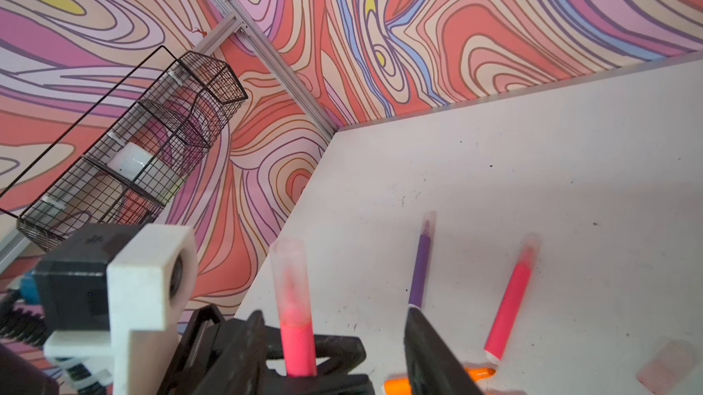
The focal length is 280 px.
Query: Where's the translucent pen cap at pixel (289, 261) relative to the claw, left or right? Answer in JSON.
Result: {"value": "left"}
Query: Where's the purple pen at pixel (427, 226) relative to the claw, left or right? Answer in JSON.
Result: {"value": "right"}
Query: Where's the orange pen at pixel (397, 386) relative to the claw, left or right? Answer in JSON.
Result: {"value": "right"}
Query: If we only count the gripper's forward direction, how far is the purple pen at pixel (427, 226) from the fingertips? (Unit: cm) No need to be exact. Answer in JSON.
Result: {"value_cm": 27}
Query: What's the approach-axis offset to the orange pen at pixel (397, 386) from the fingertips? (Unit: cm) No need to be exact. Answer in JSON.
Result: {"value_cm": 11}
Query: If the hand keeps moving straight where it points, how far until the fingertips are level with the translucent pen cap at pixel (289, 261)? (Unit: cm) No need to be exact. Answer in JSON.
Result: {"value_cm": 3}
